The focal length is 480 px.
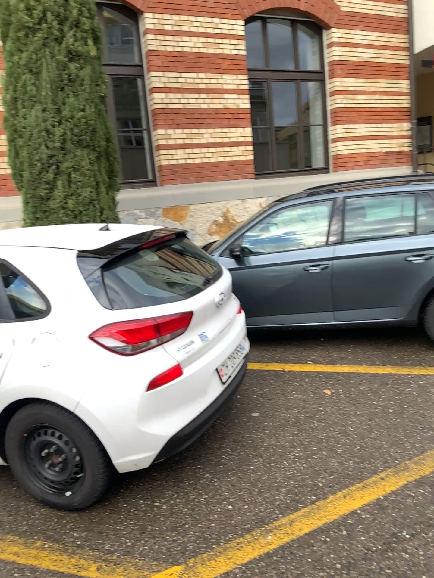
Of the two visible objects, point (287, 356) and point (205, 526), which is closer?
point (205, 526)

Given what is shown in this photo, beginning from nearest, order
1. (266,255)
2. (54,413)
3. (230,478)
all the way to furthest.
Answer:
1. (54,413)
2. (230,478)
3. (266,255)

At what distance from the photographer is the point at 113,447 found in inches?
93.9

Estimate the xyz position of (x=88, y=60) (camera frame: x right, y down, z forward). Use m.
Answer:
(-1.22, -2.12, 4.59)

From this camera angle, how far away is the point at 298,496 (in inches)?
97.1

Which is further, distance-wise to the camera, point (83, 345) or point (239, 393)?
point (239, 393)

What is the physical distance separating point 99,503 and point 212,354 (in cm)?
99

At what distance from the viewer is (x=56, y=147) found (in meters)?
4.63

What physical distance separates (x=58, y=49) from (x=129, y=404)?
3673mm

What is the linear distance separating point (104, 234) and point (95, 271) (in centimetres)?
39

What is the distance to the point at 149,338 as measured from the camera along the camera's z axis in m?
2.42

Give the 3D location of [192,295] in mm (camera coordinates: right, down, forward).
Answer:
(-131, 72, 2635)

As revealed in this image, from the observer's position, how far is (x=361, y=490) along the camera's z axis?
246 centimetres

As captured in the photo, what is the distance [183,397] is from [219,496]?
56cm

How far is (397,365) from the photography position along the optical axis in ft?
13.0

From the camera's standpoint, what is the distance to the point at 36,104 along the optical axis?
4.56 m

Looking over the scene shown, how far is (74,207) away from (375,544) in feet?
12.8

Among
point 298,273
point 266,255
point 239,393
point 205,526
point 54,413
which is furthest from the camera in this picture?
point 266,255

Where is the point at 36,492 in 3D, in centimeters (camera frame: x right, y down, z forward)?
(-100, 116, 267)

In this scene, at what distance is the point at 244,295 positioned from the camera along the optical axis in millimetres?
4434

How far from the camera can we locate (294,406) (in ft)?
11.3

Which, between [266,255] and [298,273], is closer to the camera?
[298,273]

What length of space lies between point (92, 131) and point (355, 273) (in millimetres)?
2859
